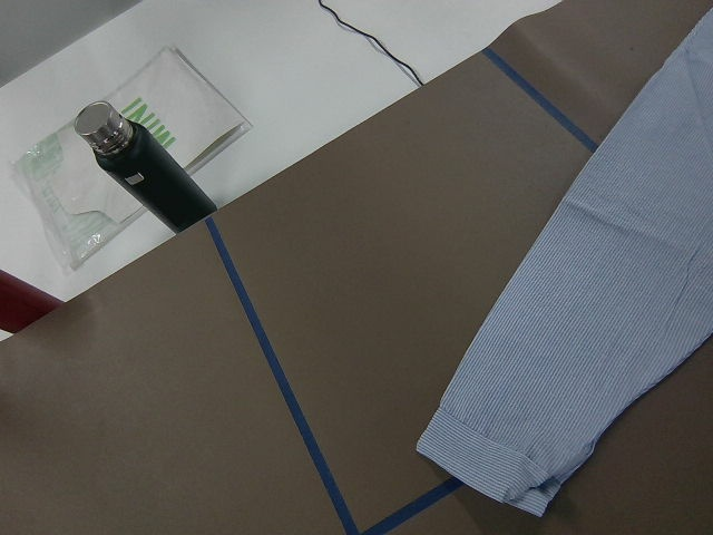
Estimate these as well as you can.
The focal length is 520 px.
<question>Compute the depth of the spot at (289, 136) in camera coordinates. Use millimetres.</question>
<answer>807 mm</answer>
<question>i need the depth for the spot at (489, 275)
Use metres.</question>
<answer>0.513 m</answer>
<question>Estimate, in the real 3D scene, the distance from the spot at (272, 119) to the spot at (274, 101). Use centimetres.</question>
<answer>3.7 cm</answer>
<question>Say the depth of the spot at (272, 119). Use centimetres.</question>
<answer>83.1 cm</answer>
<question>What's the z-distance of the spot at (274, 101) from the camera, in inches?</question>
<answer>33.3 in</answer>
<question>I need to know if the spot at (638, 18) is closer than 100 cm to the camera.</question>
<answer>yep</answer>
